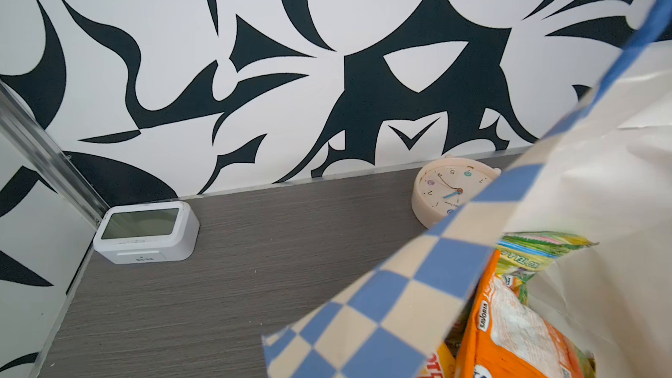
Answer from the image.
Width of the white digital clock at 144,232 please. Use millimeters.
85 millimeters

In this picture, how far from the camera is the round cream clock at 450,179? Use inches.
16.9 inches

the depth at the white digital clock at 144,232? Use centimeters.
41.5 centimeters

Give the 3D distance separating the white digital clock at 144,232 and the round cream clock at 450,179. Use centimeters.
45.9 centimeters

